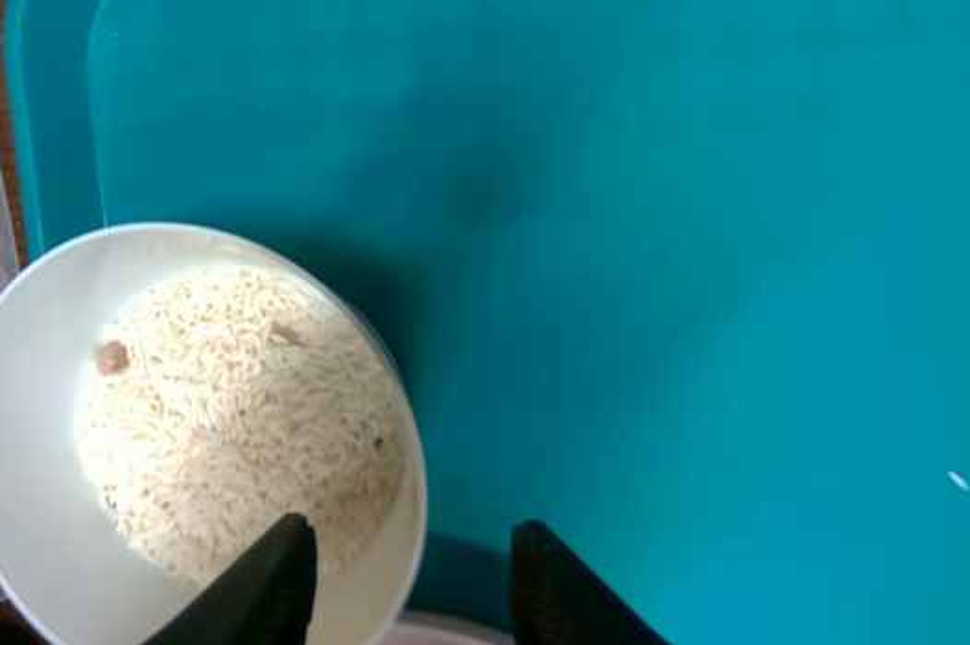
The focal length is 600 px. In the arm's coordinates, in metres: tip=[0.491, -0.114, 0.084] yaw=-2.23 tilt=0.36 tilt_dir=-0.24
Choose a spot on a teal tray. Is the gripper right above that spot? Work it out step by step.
Teal tray: at (644, 203)
Going straight down, the gripper lands at: (452, 413)
Gap right in the picture ≈ 0.050 m
Gap up in the picture ≈ 0.061 m
Picture right, in the arm's axes = (cos(yaw), sin(yaw)) = (cos(-2.23), sin(-2.23)) = (-0.612, -0.790)
Picture up, in the arm's axes = (-sin(yaw), cos(yaw)) = (0.790, -0.612)
Move = gap right × picture right + gap up × picture up = 0.050 × (-0.612, -0.790) + 0.061 × (0.790, -0.612) = (0.018, -0.077) m
New position = tip + move = (0.491, -0.114) + (0.018, -0.077) = (0.509, -0.191) m
Distance to move = √(0.018² + (-0.077)²) = 0.079 m
Lined up (within 0.02 m)? 0.079 ≥ 0.02, so no
